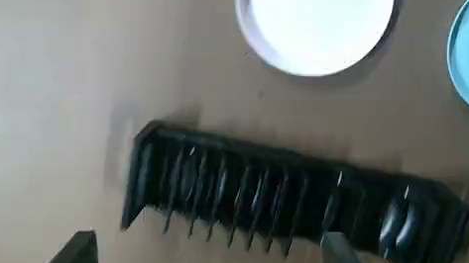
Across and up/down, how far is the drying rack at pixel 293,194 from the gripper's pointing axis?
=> right: 3.2 in, down: 3.9 in
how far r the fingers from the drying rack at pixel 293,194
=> 13.4 in
